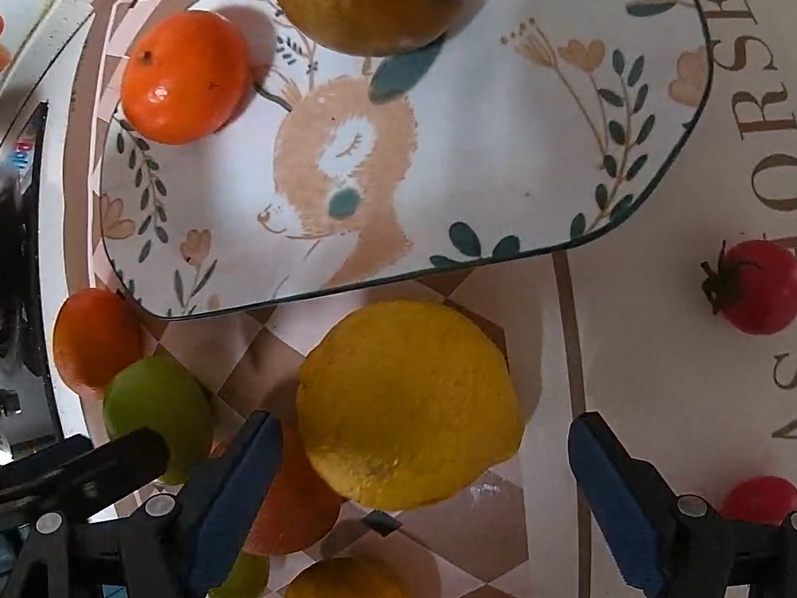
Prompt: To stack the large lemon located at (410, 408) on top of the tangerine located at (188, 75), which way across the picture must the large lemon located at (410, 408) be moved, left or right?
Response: left

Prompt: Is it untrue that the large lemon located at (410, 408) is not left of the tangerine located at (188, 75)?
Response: no

